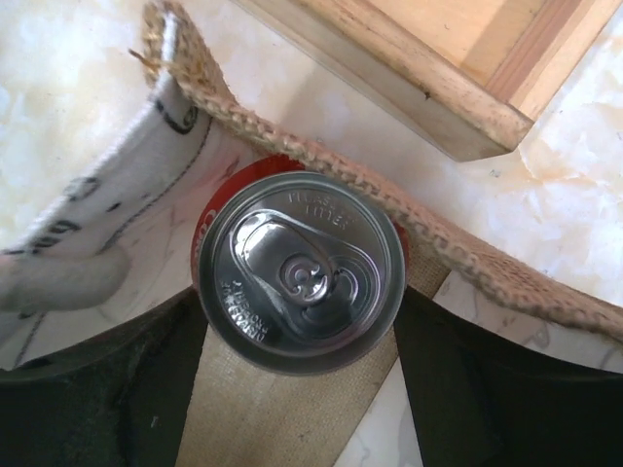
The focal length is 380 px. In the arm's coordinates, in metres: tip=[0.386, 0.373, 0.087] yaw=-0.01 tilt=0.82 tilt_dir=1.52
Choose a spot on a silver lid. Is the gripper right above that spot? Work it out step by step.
Silver lid: at (302, 263)
Spot straight below the gripper: (301, 288)
Offset right in the picture ≈ -0.002 m
Offset up in the picture ≈ 0.017 m
Picture right, in the arm's axes = (cos(yaw), sin(yaw)) = (cos(-0.01), sin(-0.01)) = (1.000, -0.010)
Picture up, in the arm's axes = (-sin(yaw), cos(yaw)) = (0.010, 1.000)
Move = offset right × picture right + offset up × picture up = -0.002 × (1.000, -0.010) + 0.017 × (0.010, 1.000) = (-0.002, 0.017) m
Goal = tip + move = (0.386, 0.373) + (-0.002, 0.017) = (0.384, 0.390) m
Length of the move = √((-0.002)² + 0.017²) = 0.017 m
Lined up (within 0.02 m)? 0.017 < 0.02, so yes
